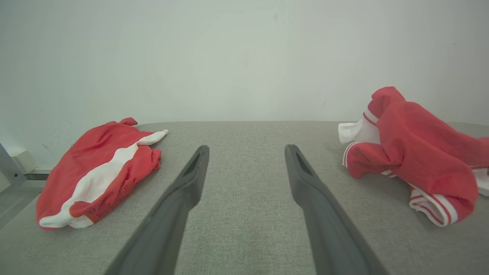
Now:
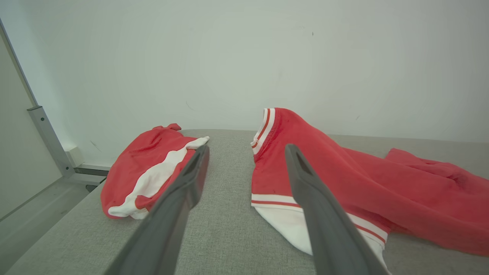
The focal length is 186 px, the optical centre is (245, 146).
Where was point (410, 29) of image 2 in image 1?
[368, 13]
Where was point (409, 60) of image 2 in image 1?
[368, 44]
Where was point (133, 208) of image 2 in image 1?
[68, 217]
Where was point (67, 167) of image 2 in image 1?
[16, 174]
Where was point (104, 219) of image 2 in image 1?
[41, 231]
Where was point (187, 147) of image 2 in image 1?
[138, 143]
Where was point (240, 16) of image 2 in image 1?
out of view
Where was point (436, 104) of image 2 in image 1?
[394, 87]
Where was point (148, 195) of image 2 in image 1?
[90, 201]
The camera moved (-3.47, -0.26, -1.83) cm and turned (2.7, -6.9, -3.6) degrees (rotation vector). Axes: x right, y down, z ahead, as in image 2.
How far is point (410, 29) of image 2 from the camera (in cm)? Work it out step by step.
Match in image 1: (368, 13)
Lens distortion: too large to triangulate
Depth ≈ 50.3 cm
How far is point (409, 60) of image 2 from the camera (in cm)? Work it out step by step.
Match in image 1: (368, 44)
Lens distortion: too large to triangulate
Depth ≈ 53.8 cm
